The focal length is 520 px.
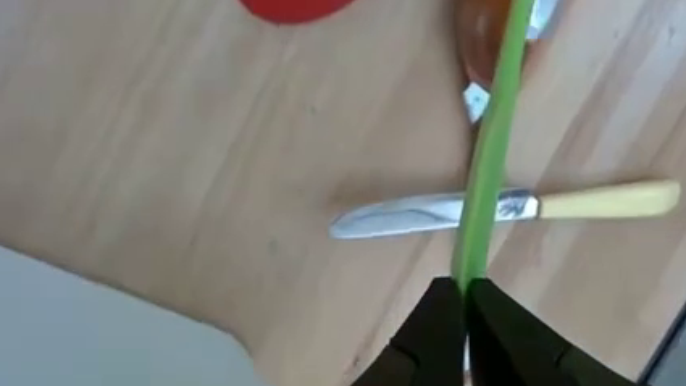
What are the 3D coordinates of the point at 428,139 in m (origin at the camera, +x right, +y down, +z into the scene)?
(0.037, -0.023, 0.222)

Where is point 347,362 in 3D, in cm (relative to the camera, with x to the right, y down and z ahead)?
(0.3, 8.0, 24.7)

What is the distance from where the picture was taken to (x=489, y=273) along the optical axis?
0.261m

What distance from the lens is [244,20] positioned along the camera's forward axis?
18.3cm

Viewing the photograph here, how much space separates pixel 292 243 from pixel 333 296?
0.034 m

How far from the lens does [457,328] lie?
7.9 centimetres

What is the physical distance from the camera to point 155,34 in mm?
176

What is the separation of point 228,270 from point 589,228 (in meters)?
0.193

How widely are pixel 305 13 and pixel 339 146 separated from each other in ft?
0.166

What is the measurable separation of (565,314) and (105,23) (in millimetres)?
267

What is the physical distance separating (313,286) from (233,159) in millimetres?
66

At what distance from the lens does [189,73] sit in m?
0.183

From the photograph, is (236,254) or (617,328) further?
(617,328)

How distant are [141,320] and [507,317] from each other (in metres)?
0.143

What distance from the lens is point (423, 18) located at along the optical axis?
0.204 m

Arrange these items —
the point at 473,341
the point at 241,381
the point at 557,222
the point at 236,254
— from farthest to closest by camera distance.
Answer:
the point at 557,222
the point at 236,254
the point at 241,381
the point at 473,341

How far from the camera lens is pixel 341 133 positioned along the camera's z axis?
0.208 meters

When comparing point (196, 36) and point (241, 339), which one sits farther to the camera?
point (241, 339)

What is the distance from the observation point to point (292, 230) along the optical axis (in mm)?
214

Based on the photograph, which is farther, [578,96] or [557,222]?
[557,222]

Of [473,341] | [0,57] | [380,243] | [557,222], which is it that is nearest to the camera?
[473,341]

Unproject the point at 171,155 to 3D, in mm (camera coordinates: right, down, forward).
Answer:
(-58, -13, 190)

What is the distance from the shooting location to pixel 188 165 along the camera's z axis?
193 millimetres
